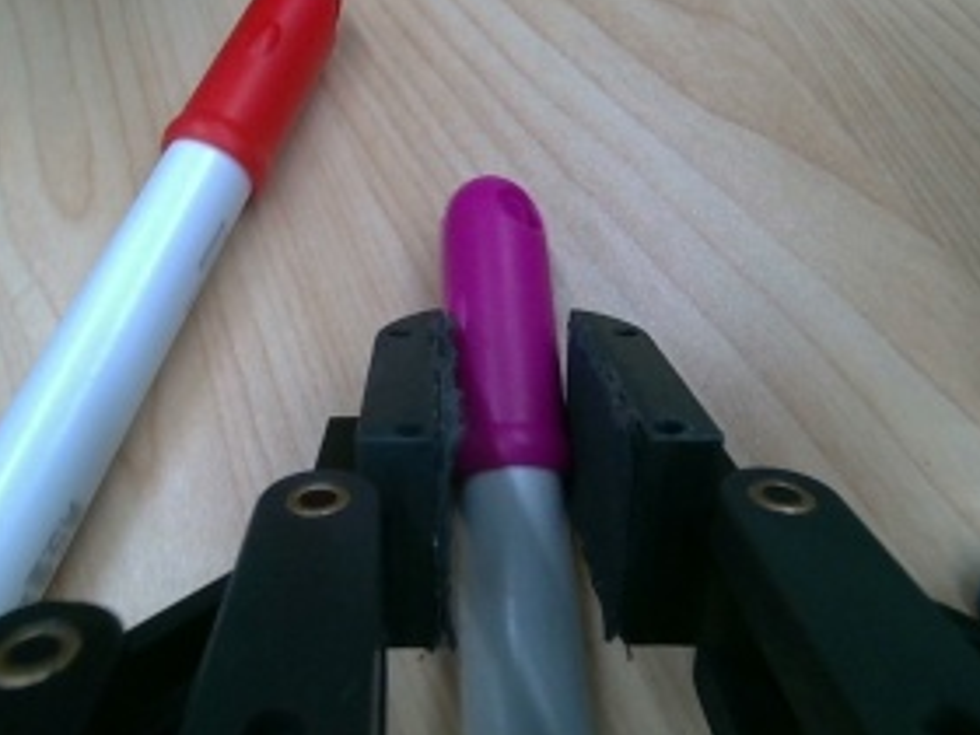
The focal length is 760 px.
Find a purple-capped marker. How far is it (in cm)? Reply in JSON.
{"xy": [505, 323], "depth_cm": 9.0}
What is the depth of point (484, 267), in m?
0.094
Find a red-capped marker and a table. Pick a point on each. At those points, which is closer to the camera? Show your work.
Red-capped marker: pixel (124, 323), depth ~ 10.4 cm
Table: pixel (789, 166), depth ~ 13.7 cm
Depths: 10.4 < 13.7
Closer to the camera: red-capped marker
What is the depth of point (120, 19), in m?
0.151
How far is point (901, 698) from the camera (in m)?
0.046
